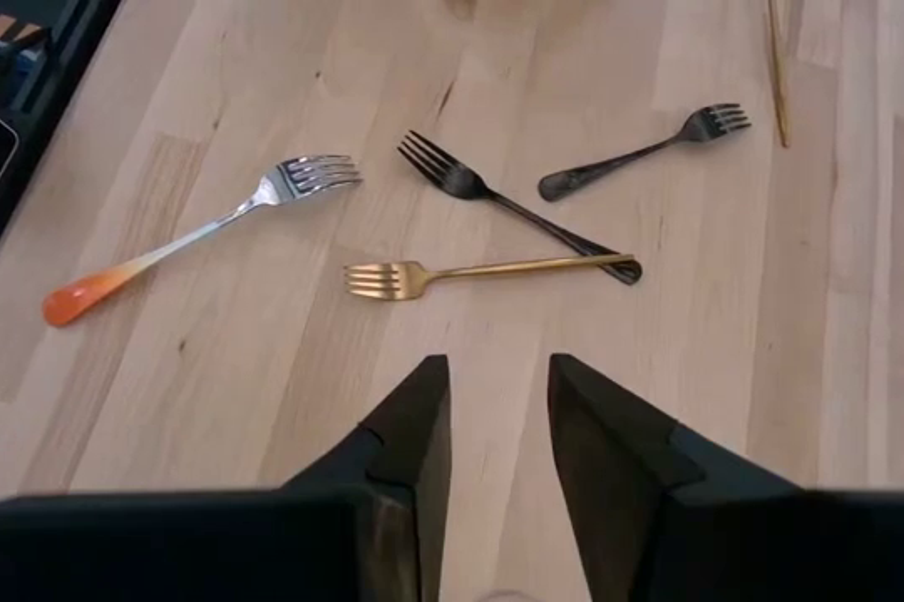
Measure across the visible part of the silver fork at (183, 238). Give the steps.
Actual size ≈ 19.7 cm
Opposite edges: (44, 306), (348, 158)
Size in pixels = sqrt((348 - 44)^2 + (306 - 158)^2) = 338 px
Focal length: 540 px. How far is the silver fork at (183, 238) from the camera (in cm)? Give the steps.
Depth = focal length * actual size / size in pixels = 540 * 19.7 / 338 = 31.5 cm
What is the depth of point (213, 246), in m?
0.333
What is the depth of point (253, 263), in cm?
33.3
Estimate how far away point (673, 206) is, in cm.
37.4
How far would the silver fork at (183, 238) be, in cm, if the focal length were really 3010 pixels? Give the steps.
Depth = focal length * actual size / size in pixels = 3010 * 19.7 / 338 = 175.4 cm
